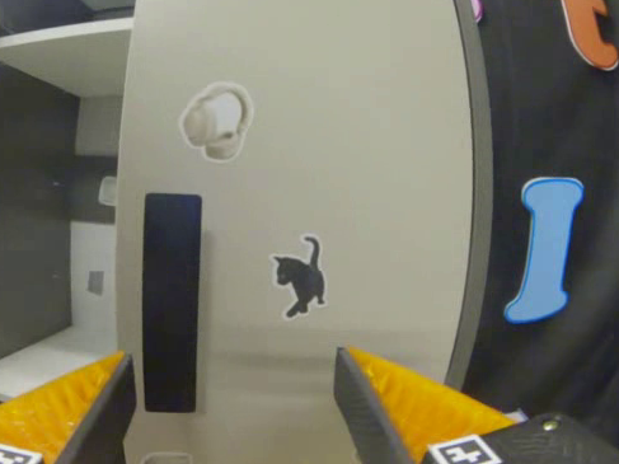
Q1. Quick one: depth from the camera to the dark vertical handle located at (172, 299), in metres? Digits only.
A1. 0.231

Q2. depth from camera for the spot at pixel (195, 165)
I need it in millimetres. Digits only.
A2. 229

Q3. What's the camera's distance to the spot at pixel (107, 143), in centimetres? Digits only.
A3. 54.6

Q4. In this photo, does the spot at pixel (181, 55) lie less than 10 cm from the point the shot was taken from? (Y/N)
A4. N

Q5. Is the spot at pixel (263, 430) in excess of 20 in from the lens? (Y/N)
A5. N

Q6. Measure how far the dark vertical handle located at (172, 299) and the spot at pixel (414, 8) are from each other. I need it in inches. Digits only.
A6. 11.3

